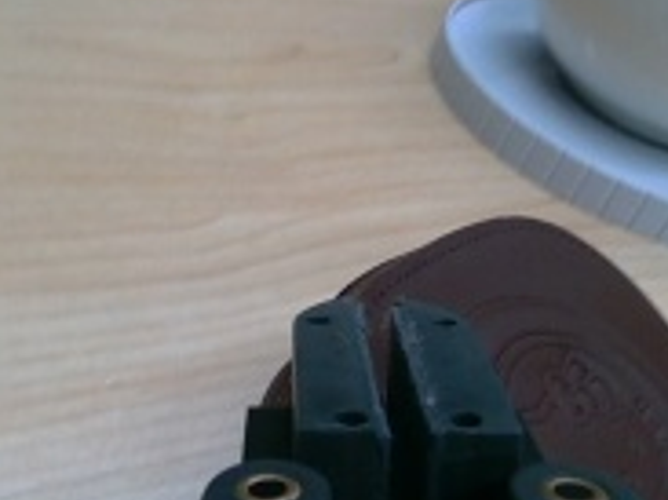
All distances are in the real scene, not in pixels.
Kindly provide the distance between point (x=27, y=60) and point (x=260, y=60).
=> Approximately 81mm.
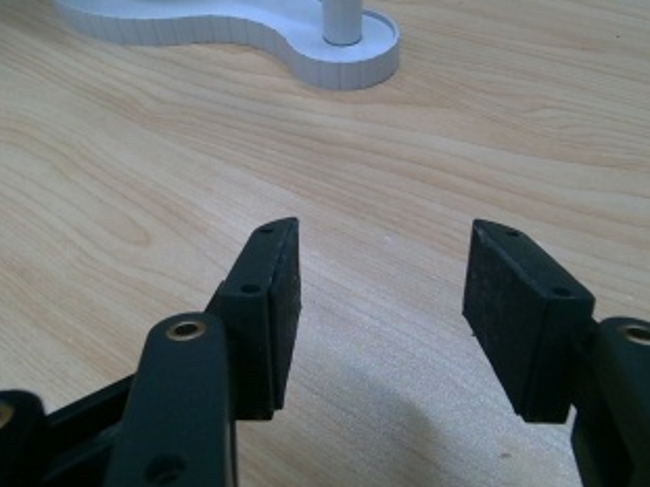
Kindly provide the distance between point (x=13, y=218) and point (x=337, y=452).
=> Approximately 148mm.
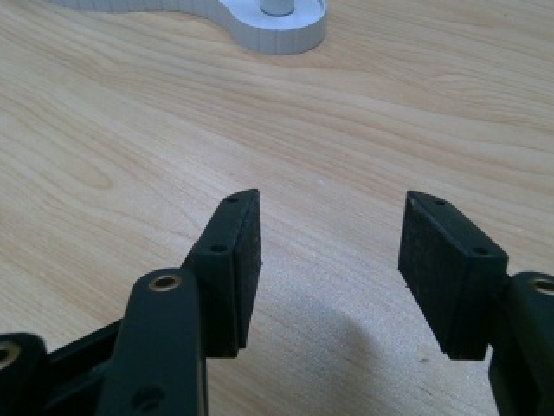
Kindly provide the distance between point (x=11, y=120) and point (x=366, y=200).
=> Approximately 164mm.
